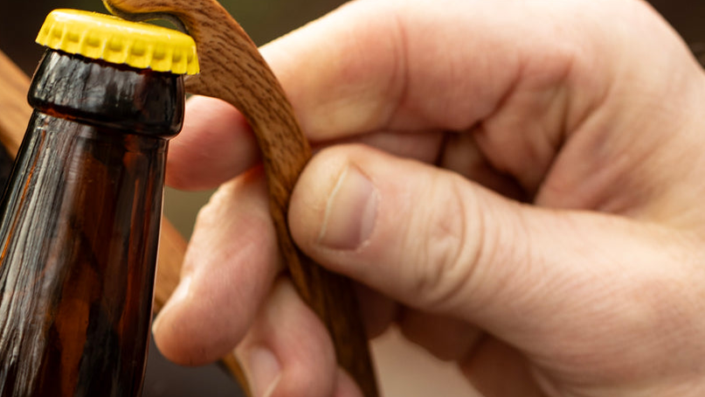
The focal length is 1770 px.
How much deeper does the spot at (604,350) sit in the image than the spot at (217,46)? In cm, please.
~6.9 cm.
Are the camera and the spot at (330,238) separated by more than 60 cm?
No.
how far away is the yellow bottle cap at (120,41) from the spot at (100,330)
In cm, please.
~5.3 cm.
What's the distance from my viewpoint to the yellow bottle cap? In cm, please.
~31.5 cm.
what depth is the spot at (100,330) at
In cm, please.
~33.0 cm.
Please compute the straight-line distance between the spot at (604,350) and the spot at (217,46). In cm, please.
~13.4 cm.
